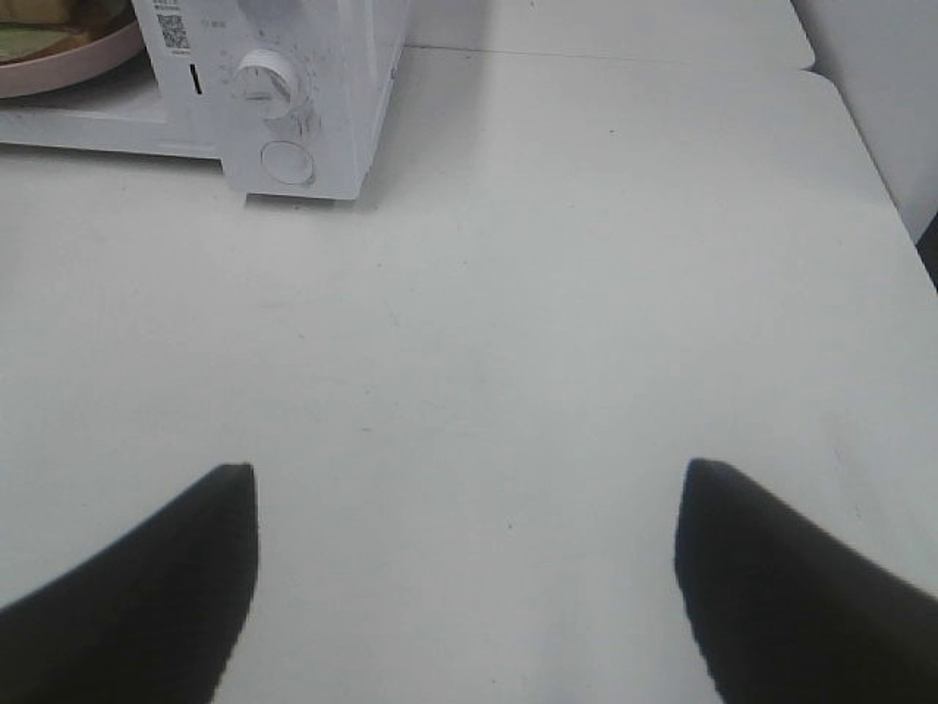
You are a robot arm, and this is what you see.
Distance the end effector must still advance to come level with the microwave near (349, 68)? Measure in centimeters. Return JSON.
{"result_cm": 37.8}
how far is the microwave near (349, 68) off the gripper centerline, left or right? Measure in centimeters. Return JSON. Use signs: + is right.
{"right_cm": -6.5}
